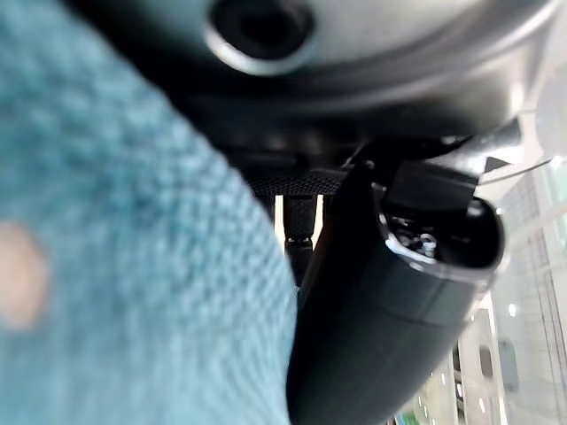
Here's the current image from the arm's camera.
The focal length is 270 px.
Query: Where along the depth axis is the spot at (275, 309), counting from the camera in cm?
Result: 6.7 centimeters.
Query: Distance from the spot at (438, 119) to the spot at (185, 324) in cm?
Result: 6.4 centimeters.
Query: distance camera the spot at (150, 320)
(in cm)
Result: 4.4 centimeters.
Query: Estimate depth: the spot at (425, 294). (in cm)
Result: 6.0 centimeters.
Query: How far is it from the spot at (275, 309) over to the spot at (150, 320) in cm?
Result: 3.1 centimeters.
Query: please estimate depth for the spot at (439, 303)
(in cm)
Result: 6.0 centimeters.
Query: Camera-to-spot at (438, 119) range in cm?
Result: 5.7 centimeters.
